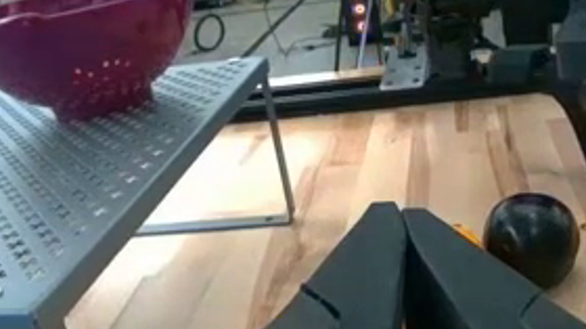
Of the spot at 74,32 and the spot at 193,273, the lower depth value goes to the spot at 74,32.
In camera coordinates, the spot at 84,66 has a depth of 40.3 centimeters.
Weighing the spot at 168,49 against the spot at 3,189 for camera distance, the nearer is the spot at 3,189.
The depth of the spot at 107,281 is 53.5 centimeters.
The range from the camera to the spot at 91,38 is 39.3 centimeters.
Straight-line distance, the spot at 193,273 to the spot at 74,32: 21.0 centimeters.
